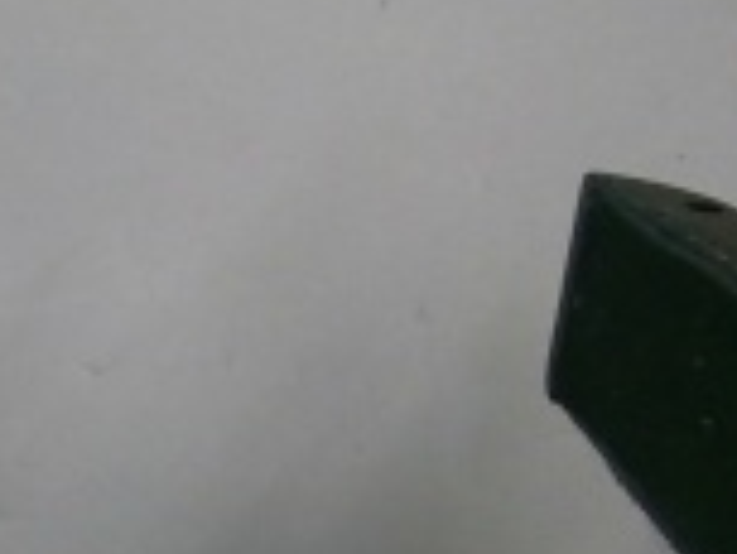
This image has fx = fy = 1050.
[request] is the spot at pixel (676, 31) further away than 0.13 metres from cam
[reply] yes
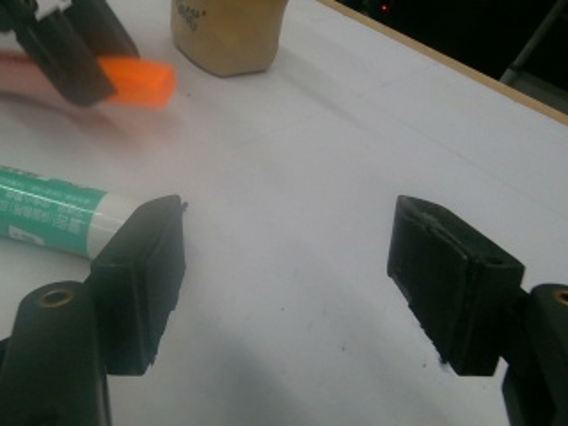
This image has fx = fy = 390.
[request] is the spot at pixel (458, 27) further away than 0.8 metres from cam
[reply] yes
